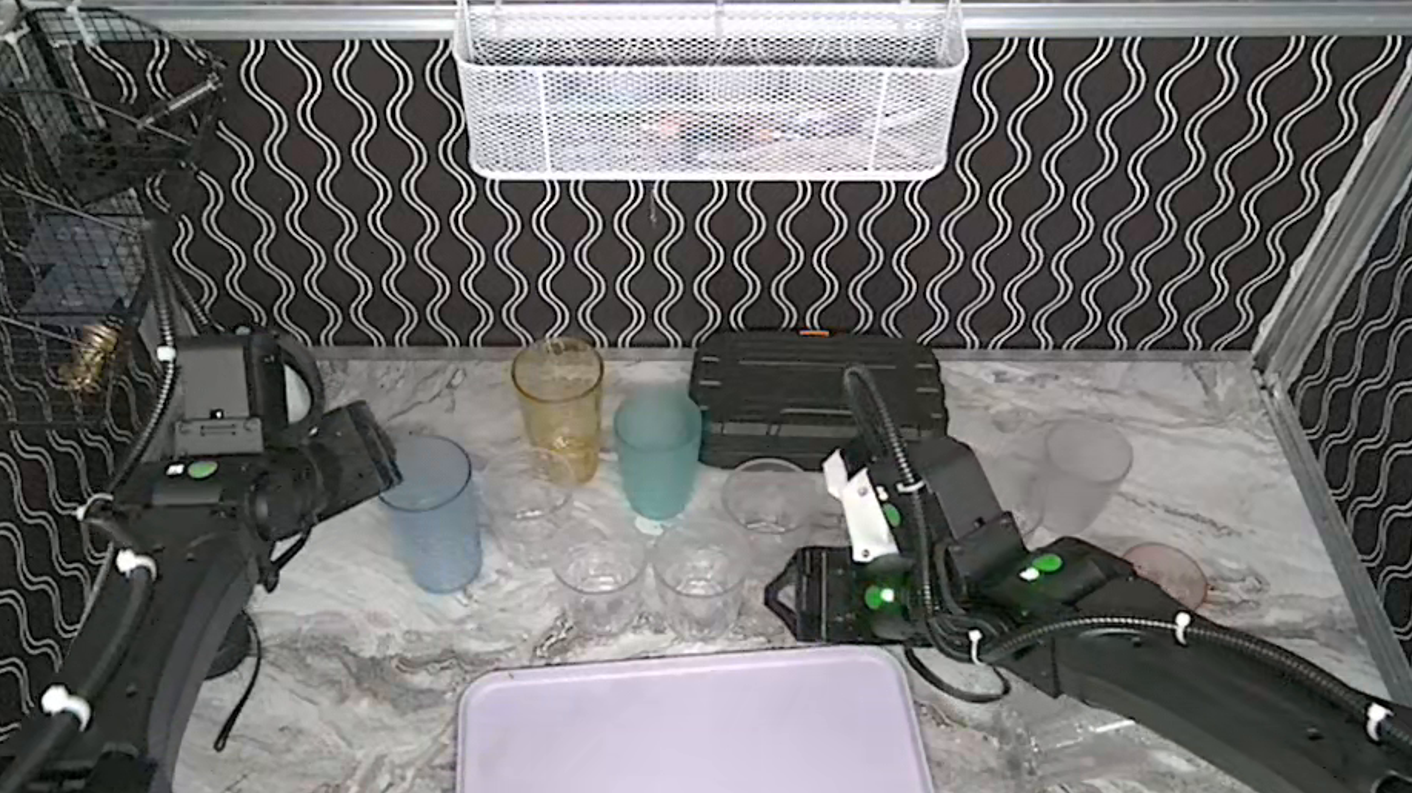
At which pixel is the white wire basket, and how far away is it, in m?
(672, 82), 0.615 m
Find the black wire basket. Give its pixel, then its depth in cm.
(6, 254), 95.2 cm
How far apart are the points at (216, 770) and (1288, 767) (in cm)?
78.1
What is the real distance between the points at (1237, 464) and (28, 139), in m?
1.169
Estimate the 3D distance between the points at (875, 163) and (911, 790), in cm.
50.6
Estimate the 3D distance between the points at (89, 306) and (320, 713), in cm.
37.2
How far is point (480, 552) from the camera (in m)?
1.057
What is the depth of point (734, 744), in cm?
96.7
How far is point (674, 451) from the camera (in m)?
1.075
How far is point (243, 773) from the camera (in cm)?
93.8
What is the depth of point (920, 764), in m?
0.929
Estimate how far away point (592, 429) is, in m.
1.065
